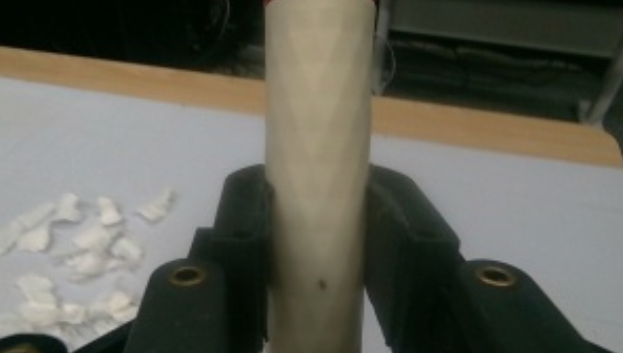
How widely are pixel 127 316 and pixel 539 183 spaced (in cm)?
31.3

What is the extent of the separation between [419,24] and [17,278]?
1572 mm

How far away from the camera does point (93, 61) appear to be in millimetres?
561

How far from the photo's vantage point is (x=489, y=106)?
68.81 inches

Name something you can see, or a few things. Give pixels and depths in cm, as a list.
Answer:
- pale brush handle (318, 202): 8.9 cm

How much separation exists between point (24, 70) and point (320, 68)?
0.588 m

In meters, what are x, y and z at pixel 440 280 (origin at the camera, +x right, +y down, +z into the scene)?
(0.021, 0.017, 0.076)

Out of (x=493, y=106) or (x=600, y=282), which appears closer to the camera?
(x=600, y=282)

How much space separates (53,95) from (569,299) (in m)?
0.492

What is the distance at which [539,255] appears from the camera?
0.310 metres

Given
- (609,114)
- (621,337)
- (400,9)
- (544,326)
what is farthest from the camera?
(609,114)

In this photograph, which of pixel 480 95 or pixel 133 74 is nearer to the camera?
pixel 133 74

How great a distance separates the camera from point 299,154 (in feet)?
0.291

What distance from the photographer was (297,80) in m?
0.088

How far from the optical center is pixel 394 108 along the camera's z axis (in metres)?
0.477

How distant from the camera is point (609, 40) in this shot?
1.509 metres

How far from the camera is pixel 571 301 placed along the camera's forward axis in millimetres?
283

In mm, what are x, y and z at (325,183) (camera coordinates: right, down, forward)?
(2, 1, 89)
